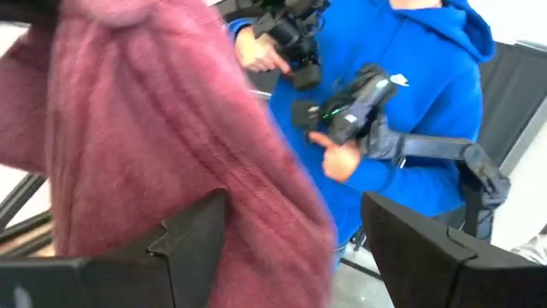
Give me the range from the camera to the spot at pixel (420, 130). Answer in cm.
65.2 cm
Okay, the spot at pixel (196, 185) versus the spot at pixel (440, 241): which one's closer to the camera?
the spot at pixel (440, 241)
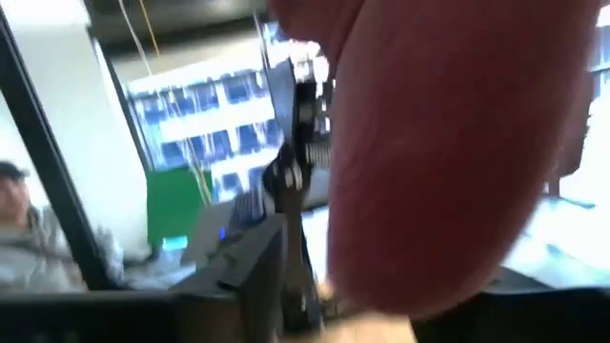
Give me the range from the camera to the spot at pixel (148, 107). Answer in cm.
352.3 cm
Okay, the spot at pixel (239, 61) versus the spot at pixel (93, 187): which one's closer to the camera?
the spot at pixel (93, 187)
